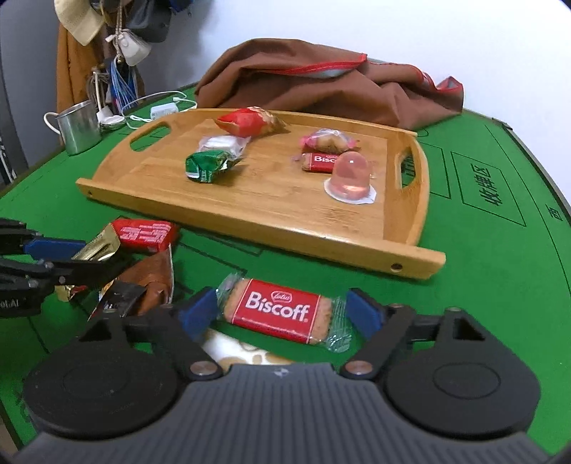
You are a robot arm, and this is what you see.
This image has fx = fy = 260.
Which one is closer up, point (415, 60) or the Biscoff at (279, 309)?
the Biscoff at (279, 309)
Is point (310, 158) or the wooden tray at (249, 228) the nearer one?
the wooden tray at (249, 228)
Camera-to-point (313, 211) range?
roughly 21.8 centimetres
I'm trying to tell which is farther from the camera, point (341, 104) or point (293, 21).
point (293, 21)
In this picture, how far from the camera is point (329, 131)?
roughly 28.6 centimetres
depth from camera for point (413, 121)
roughly 37.5 centimetres
